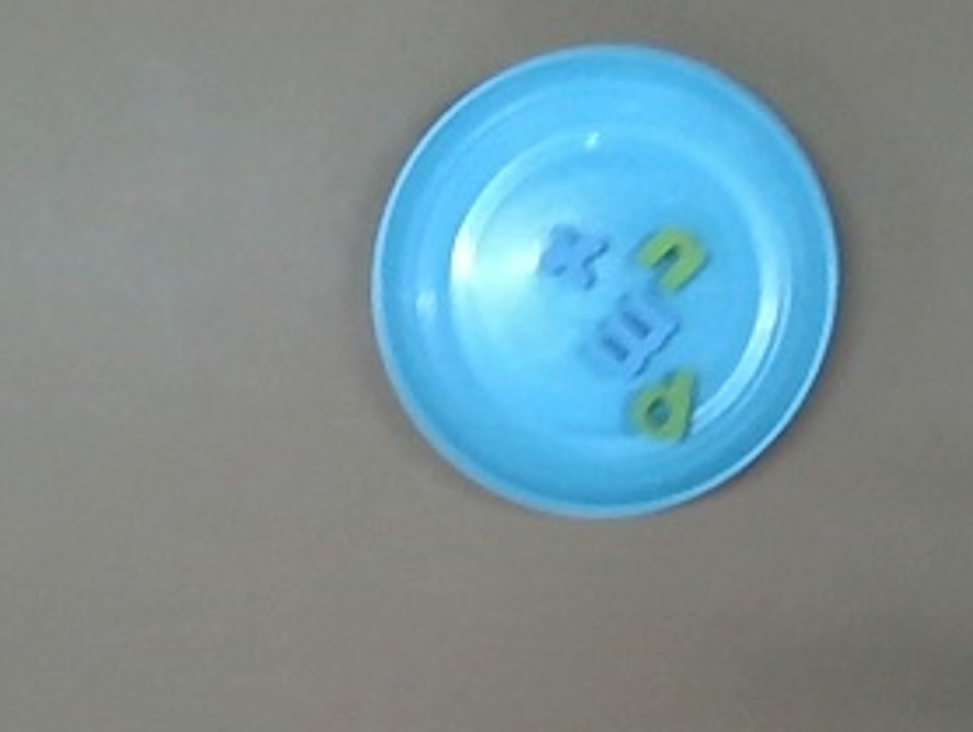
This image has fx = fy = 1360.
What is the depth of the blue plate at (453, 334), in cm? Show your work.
Physical size ≈ 20.2 cm
Opposite edges: (607, 47), (607, 516)
Size in the image = 516 - 47 = 469 px
Depth = focal length × physical size / size in the image = 1360 × 20.2 / 469 = 58.6 cm
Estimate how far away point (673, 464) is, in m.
0.602
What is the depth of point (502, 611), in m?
0.636
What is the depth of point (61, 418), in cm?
64.7
